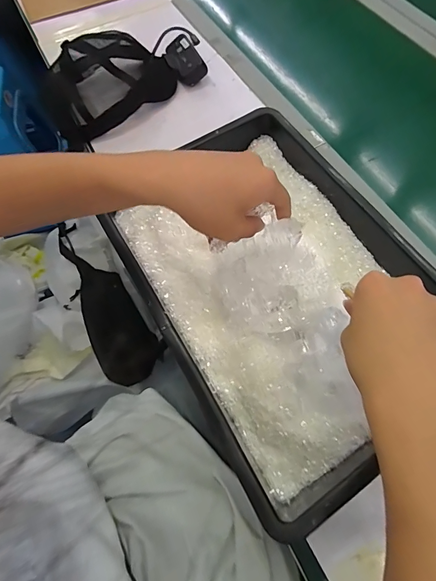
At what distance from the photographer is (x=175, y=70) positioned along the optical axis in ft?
2.015

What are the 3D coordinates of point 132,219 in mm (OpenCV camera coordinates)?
(-110, -96, 477)

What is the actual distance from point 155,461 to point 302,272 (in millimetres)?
292

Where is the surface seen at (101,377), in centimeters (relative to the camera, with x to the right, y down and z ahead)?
(-27.0, 19.8, 91.1)

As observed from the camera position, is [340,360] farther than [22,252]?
No

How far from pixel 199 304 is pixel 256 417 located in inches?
5.36

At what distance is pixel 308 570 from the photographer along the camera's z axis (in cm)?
36.2

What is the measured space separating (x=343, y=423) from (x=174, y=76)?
0.607m

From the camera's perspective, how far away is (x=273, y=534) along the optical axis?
0.981ft

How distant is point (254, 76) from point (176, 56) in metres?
0.152

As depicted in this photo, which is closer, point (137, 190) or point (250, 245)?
point (137, 190)

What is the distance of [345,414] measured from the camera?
378 mm

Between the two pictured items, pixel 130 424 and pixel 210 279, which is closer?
pixel 210 279

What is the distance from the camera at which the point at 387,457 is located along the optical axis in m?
0.229

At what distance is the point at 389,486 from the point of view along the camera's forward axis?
9.11 inches

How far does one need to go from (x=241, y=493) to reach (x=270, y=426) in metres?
0.147

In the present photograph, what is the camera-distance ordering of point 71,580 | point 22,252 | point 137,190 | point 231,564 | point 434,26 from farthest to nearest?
1. point 22,252
2. point 434,26
3. point 231,564
4. point 71,580
5. point 137,190

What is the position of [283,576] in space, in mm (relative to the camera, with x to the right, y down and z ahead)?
(77, 324, 448)

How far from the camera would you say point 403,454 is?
0.225 m

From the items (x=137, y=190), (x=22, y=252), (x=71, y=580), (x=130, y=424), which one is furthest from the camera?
(x=22, y=252)

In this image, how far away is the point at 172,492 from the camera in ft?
1.502

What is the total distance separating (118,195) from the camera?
30.1 centimetres

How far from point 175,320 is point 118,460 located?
18.6 centimetres
